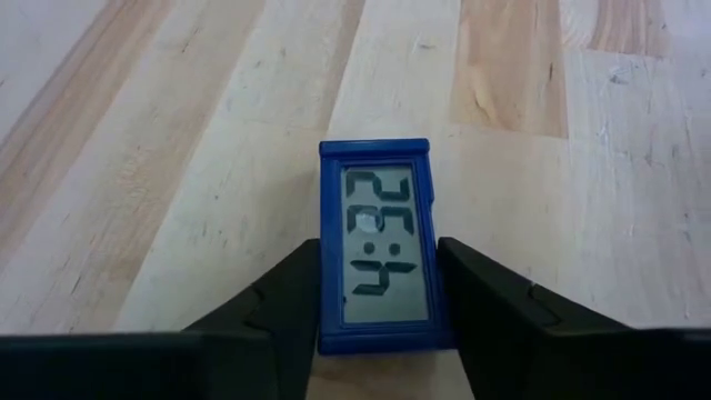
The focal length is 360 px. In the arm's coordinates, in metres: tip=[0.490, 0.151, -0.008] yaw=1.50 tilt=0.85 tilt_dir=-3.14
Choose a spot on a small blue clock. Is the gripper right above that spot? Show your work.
Small blue clock: pixel (377, 247)
Where the gripper would land: (389, 261)
Error right in the image ~ -0.003 m
Error up in the image ~ -0.001 m
Image right, in the arm's axes = (cos(yaw), sin(yaw)) = (cos(1.50), sin(1.50)) = (0.071, 0.997)
Image up, in the arm's axes = (-sin(yaw), cos(yaw)) = (-0.997, 0.071)
Move = error right * image right + error up * image up = -0.003 * (0.071, 0.997) + (-0.001) * (-0.997, 0.071) = (0.001, -0.003) m
Target = tip + move = (0.490, 0.151) + (0.001, -0.003) = (0.491, 0.148) m
Distance to move = sqrt(0.001**2 + (-0.003)**2) = 0.003 m
Lined up (within 0.02 m)? 0.003 < 0.02, so yes
